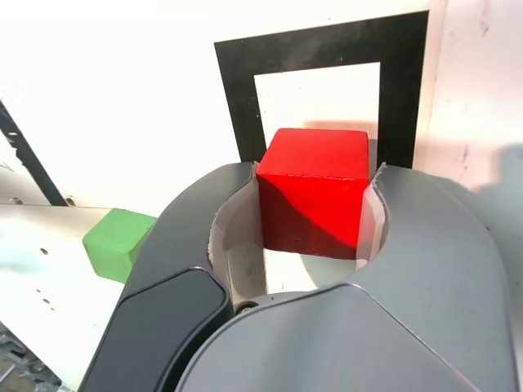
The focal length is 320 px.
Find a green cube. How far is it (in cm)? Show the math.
Position in the image: (113, 242)
Opposite edges: (97, 273), (128, 210)
Span in pixels = sqrt((128 - 97)^2 + (273 - 210)^2) = 70 px
Physical span: about 5.4 cm
Depth = focal length * physical span / span in pixels = 320 * 5.4 / 70 = 24.7 cm
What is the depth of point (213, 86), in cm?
17.4
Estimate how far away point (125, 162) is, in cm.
22.5
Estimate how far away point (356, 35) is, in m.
0.14
